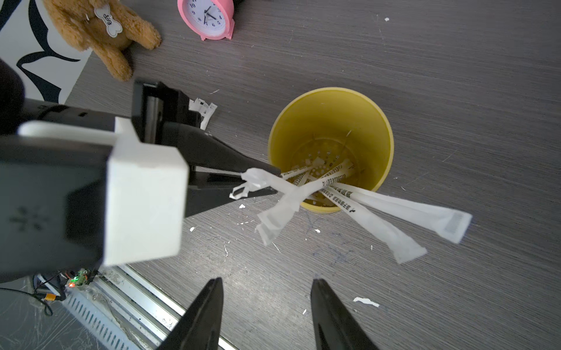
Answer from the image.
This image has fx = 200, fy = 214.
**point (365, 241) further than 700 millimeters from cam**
No.

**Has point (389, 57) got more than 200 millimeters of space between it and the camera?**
Yes.

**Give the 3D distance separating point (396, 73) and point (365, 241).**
272 millimeters.

